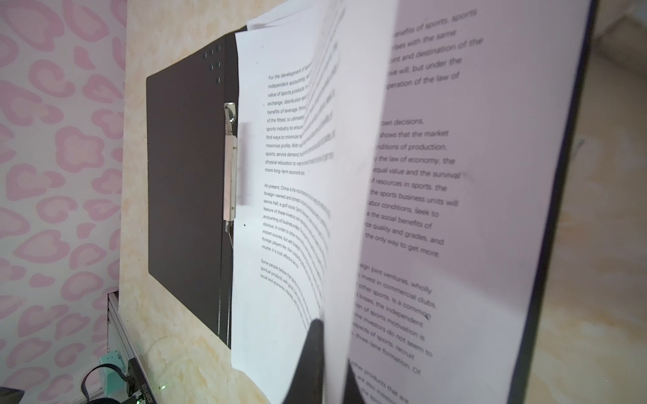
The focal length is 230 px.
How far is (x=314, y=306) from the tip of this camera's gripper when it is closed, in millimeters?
81

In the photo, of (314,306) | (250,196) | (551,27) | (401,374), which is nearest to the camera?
(551,27)

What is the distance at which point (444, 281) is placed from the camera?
116 mm

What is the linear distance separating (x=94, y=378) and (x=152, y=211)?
58.7 cm

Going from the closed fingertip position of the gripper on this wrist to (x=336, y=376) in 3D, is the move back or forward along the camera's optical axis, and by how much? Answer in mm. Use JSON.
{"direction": "back", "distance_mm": 30}

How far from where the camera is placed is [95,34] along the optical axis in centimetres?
45.7

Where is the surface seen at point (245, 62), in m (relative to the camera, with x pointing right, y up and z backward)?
(-0.070, 0.121, -0.210)

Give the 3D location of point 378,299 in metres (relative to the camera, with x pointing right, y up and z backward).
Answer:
(0.035, -0.056, -0.139)

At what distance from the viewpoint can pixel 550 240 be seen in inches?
3.74

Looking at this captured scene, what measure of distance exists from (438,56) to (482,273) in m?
0.10

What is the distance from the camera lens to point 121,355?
1.763ft

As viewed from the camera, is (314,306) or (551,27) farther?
(314,306)

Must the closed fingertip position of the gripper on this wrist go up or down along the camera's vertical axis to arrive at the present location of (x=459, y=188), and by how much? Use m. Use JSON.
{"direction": "up", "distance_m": 0.057}

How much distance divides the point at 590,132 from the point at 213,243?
0.29 meters

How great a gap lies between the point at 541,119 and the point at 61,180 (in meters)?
0.75

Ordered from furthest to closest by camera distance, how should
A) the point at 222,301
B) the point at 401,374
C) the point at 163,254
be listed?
the point at 163,254 → the point at 222,301 → the point at 401,374

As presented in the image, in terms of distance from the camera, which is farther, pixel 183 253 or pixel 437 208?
pixel 183 253

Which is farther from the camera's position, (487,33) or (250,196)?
(250,196)

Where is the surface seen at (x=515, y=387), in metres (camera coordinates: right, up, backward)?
(0.088, -0.078, -0.102)

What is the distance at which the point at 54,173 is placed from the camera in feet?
1.54

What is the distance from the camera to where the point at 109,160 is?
0.53m

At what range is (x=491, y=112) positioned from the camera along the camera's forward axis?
10.3 cm

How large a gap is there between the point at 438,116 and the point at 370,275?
0.303 ft

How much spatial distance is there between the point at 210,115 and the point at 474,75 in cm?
24.7

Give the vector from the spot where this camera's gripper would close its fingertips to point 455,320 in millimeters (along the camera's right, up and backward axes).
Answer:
(68, -5, -19)

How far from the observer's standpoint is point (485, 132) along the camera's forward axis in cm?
10.4

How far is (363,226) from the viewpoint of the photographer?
0.14 m
